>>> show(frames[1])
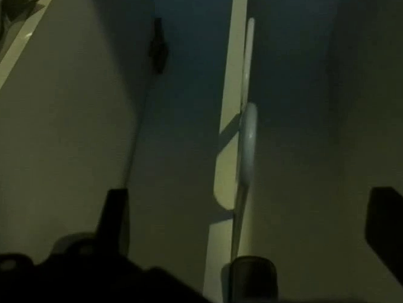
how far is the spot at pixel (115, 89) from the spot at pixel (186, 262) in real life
approx 28.4 centimetres

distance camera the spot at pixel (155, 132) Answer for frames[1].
Roughly 84.4 centimetres.

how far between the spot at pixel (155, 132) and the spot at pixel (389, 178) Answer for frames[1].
About 44.4 centimetres apart.

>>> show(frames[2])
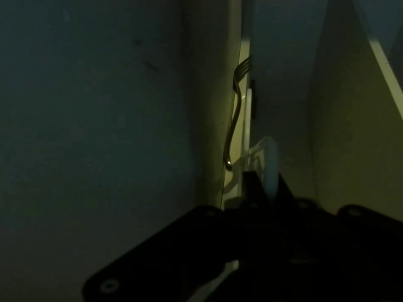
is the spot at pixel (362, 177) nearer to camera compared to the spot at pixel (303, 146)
yes

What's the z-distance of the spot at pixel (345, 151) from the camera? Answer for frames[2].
It's roughly 53.1 centimetres from the lens.

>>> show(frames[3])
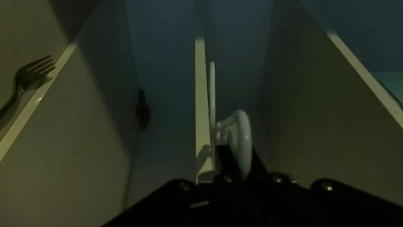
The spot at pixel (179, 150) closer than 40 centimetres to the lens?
no

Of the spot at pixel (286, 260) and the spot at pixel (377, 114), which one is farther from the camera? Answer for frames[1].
The spot at pixel (286, 260) is deeper.

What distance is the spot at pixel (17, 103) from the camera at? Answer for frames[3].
Roughly 30.5 centimetres from the viewpoint.

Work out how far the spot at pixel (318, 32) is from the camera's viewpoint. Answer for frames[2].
Roughly 79.1 centimetres.

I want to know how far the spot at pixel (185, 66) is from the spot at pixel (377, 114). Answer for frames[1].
That's roughly 47.6 centimetres.

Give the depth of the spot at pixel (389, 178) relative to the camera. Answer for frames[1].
52.7 centimetres from the camera.

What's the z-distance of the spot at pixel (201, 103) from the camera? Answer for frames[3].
Roughly 31.5 centimetres from the viewpoint.

